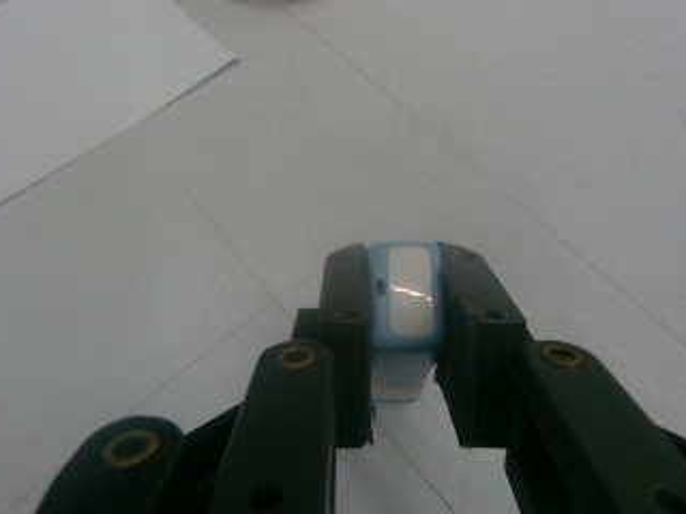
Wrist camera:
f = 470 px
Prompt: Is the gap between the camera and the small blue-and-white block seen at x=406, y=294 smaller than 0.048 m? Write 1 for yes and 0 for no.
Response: 0

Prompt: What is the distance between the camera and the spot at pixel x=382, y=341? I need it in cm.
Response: Somewhere near 8.8 cm.

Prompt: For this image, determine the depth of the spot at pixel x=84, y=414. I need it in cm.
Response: Roughly 14.8 cm.

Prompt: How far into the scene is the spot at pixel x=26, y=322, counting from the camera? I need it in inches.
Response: It's about 6.4 in away.

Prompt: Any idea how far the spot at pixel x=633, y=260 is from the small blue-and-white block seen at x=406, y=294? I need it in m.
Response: Approximately 0.118 m.

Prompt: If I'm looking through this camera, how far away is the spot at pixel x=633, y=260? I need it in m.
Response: It's 0.164 m away.

